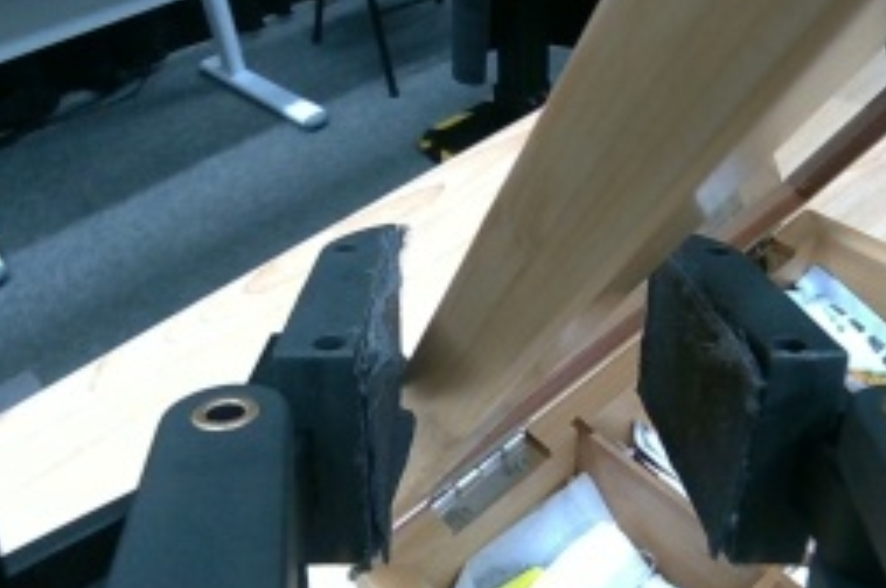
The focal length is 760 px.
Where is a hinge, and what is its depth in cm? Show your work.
Location: (516, 456)
Edges: (443, 517), (532, 443)
Apparent span = √((532 - 443)² + (517 - 443)²) = 116 px
Real span ≈ 3.6 cm
Distance = focal length × real span / apparent span = 760 × 3.6 / 116 = 23.6 cm
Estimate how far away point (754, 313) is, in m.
0.09
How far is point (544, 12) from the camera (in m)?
1.47
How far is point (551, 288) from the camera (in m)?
0.08
